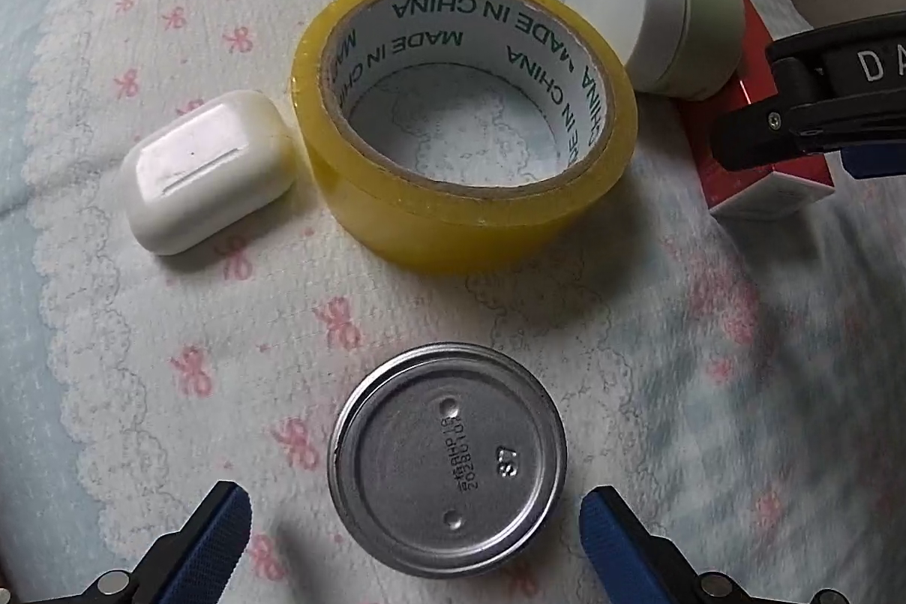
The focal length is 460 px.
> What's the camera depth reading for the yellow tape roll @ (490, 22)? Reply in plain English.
12.0 cm.
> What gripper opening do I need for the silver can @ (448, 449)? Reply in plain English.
Best guess: 5.2 cm.
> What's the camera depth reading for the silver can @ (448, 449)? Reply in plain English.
It's about 9.7 cm away.
